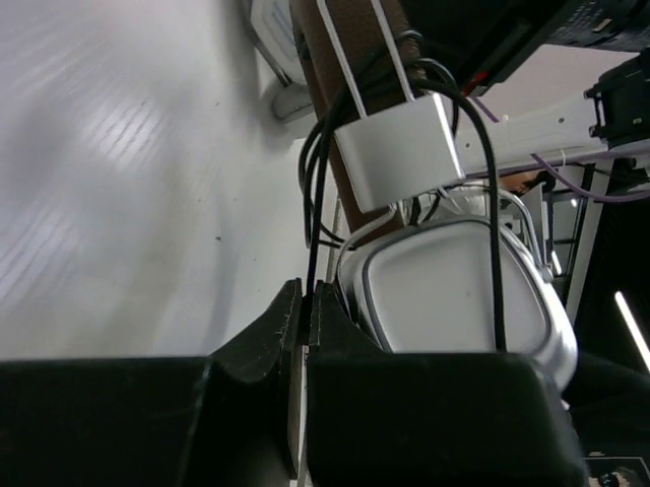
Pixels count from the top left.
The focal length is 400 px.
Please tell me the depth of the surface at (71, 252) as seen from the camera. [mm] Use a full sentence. The surface at (71, 252) lies at roughly 152 mm from the camera.
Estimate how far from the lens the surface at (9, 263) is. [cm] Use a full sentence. The z-distance from the camera to the surface at (9, 263) is 13.0 cm.
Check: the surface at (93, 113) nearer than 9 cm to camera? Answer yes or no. No.
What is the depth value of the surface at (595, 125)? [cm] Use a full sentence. The z-distance from the camera to the surface at (595, 125) is 47.9 cm.
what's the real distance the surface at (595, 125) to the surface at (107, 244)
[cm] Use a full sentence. A string stretched from the surface at (595, 125) to the surface at (107, 244) would measure 54.1 cm.
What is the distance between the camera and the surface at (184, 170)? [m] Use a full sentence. The camera is separated from the surface at (184, 170) by 0.230 m.
